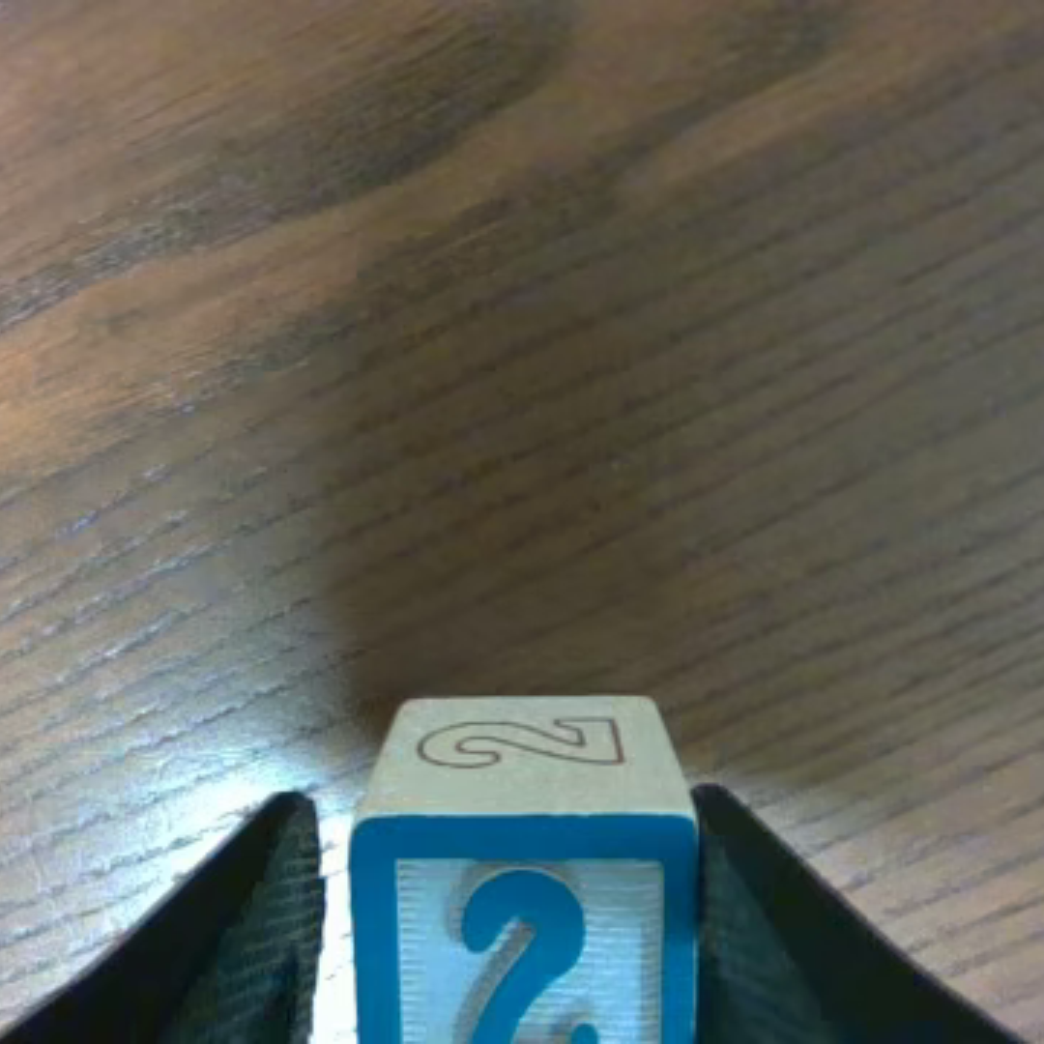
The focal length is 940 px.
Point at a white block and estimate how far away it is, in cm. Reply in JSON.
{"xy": [526, 825], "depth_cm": 7.8}
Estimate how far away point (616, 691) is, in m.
0.107
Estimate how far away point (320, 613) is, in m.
0.108
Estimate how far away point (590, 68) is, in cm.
9.8
